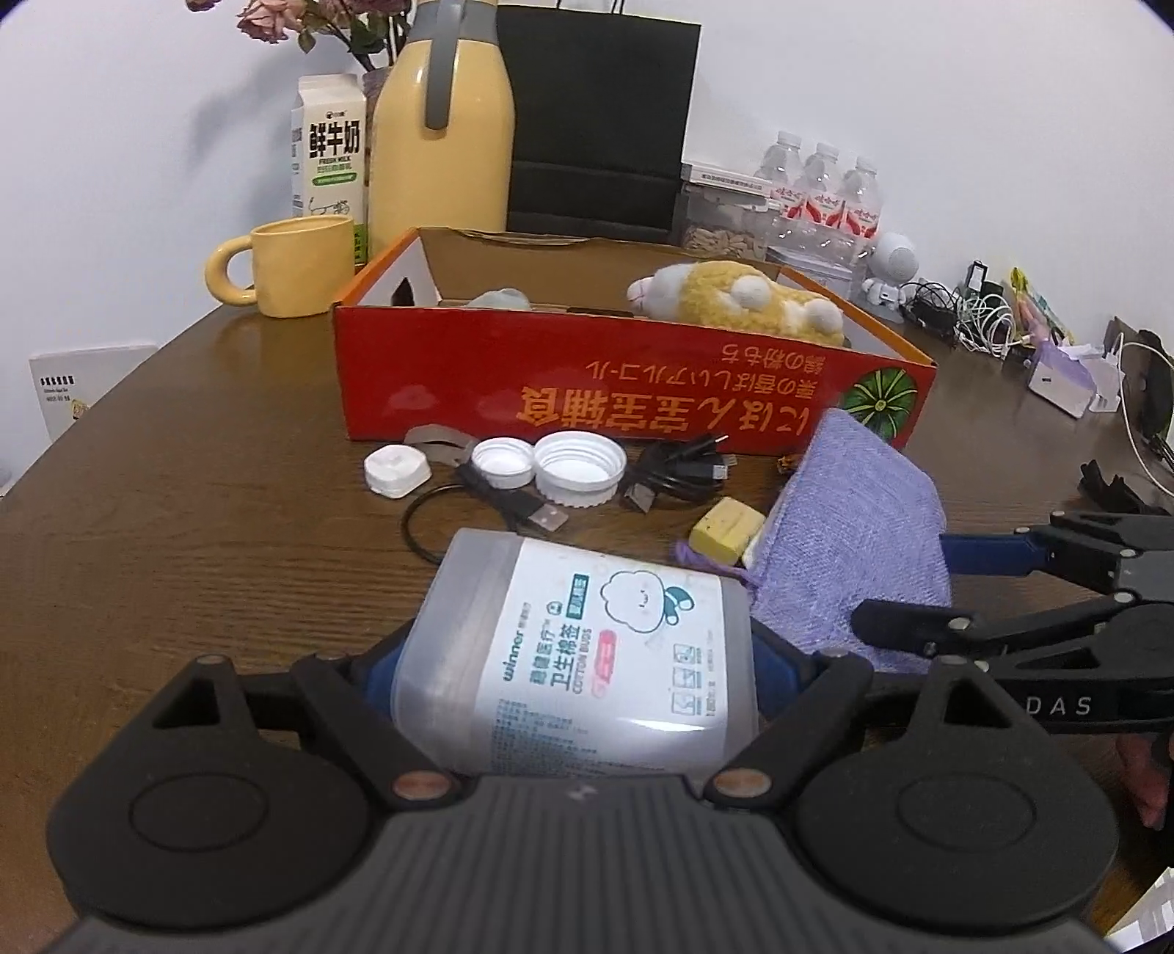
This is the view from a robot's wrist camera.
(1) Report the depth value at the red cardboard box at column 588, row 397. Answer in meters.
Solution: 0.256 meters
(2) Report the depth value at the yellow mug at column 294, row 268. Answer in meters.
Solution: 0.380 meters
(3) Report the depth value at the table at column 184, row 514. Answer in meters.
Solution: 0.199 meters
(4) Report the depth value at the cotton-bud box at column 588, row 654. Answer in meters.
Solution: 0.117 meters
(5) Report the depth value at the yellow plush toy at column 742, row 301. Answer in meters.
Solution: 0.265 meters
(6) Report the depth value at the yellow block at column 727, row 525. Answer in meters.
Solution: 0.220 meters
